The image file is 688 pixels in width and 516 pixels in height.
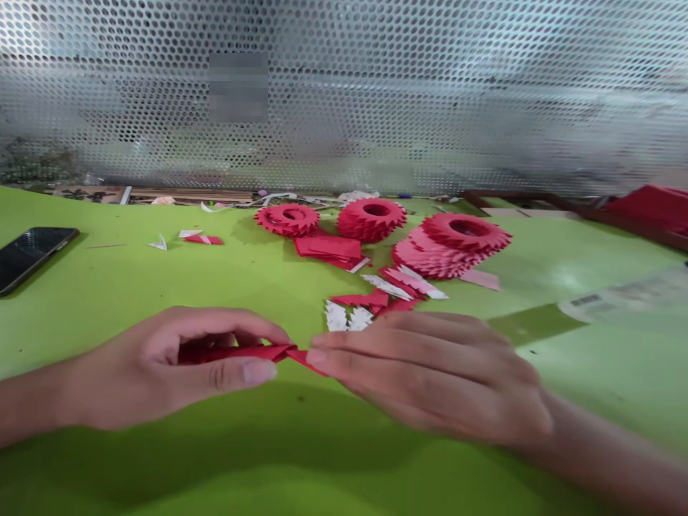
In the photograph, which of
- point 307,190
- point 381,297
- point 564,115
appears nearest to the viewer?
point 381,297

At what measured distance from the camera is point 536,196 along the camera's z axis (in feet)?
2.53

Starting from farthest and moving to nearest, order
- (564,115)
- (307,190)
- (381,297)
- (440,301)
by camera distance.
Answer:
(564,115) > (307,190) > (440,301) > (381,297)

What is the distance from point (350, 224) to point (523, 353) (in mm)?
278

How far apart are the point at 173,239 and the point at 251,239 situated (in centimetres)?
13.0

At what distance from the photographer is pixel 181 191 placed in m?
0.42

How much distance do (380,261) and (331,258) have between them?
8.3 centimetres

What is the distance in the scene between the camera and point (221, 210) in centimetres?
38.8

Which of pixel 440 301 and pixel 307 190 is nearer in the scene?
pixel 440 301

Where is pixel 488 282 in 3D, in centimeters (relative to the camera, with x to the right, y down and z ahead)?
(19.0, 4.6, 42.6)

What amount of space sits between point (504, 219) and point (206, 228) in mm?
587

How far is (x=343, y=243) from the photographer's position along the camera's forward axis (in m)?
0.39

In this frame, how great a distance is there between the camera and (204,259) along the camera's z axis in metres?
0.29

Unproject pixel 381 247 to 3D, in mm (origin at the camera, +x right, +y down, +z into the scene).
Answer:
(57, -26, 442)

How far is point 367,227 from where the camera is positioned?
0.40 meters

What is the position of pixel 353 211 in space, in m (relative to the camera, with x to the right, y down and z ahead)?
(0.011, -0.101, 0.399)

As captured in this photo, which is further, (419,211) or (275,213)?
(419,211)

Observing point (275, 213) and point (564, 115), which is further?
point (564, 115)

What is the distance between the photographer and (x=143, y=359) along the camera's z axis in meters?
0.09

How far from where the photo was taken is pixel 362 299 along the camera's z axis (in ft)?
1.04

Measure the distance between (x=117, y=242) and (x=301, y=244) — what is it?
0.973 feet

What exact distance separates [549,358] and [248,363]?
1.128 feet

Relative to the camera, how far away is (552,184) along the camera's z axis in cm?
107.8
